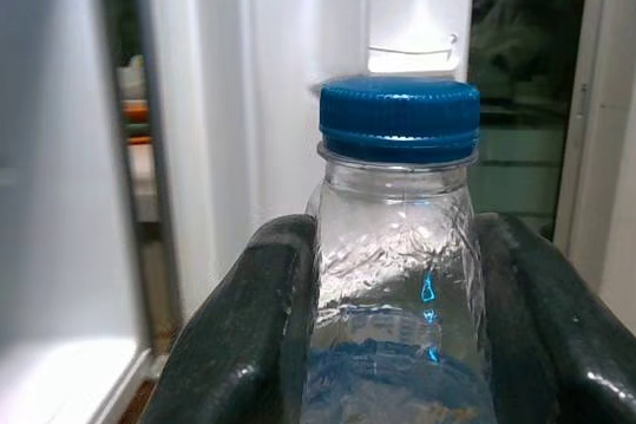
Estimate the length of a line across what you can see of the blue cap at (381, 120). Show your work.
Physical span ≈ 2.7 cm
Edge pixels: (320, 120), (478, 120)
Span in the image = 478 - 320 = 158 px
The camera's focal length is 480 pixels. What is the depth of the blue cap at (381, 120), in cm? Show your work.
Depth = focal length × physical span / span in the image = 480 × 2.7 / 158 = 8.2 cm
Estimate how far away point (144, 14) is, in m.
0.377
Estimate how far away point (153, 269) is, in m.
0.437
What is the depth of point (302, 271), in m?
0.082
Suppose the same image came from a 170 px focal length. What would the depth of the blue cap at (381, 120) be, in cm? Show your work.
Depth = focal length × physical span / span in the image = 170 × 2.7 / 158 = 2.9 cm
